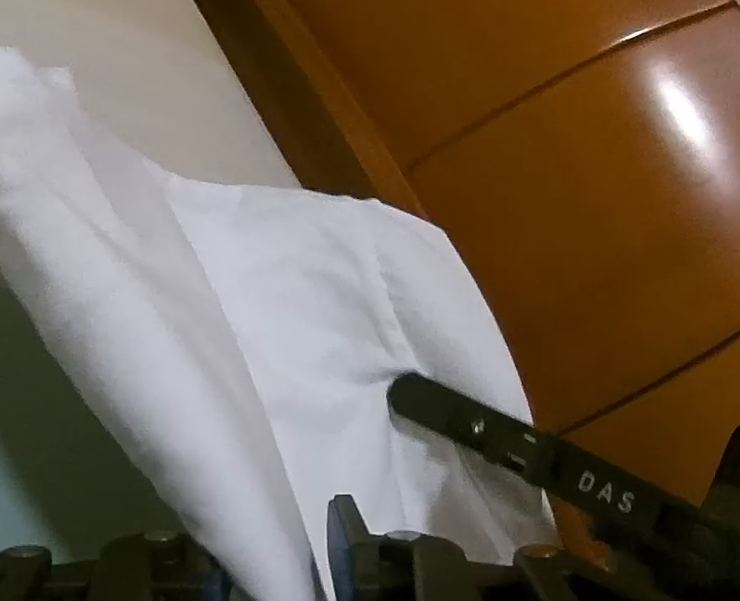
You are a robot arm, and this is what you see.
A straight line from pixel (686, 17) to the glossy wooden headboard seen at (587, 75) would be 141mm long.
The picture puts the glossy wooden headboard seen at (587, 75) at a depth of 502mm.
The z-distance from the camera to pixel (548, 109) is 506mm.
The extra depth of pixel (686, 17) over pixel (176, 166) is 149mm.
The offset in depth of pixel (337, 157) relative to pixel (124, 469) is 339mm.
The depth of pixel (521, 138) is 509mm.
Pixel (572, 242) sits 495mm from the camera.
